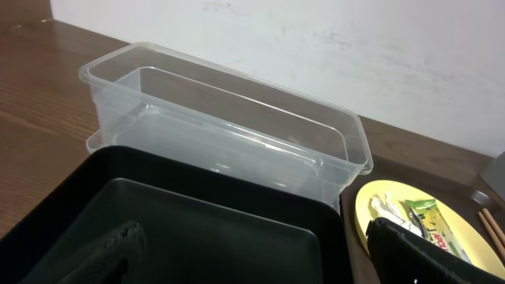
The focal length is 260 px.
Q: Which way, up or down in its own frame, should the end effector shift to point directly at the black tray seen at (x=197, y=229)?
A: down
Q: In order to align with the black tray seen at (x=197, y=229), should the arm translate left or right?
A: left
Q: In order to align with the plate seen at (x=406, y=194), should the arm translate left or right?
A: right
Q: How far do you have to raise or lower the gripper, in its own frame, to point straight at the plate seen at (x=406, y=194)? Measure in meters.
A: 0.166 meters down
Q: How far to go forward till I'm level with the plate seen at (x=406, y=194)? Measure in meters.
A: 0.239 meters
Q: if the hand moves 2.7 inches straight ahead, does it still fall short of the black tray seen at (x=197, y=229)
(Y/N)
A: Y
